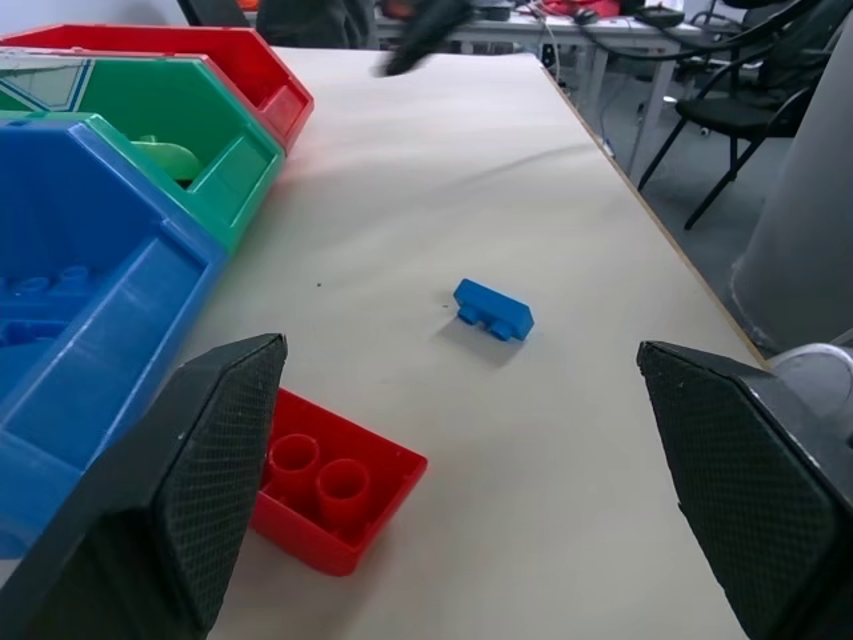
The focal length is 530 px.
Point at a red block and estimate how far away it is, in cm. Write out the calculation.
Position in the image: (327, 526)
Opposite edges: (291, 554), (354, 424)
Size in pixels = √((354 - 291)² + (554 - 424)²) = 144 px
Real size ≈ 3.5 cm
Distance from the camera = focal length · real size / size in pixels = 530 · 3.5 / 144 = 12.9 cm
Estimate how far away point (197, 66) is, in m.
0.264
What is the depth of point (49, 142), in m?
0.172
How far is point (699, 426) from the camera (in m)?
0.081
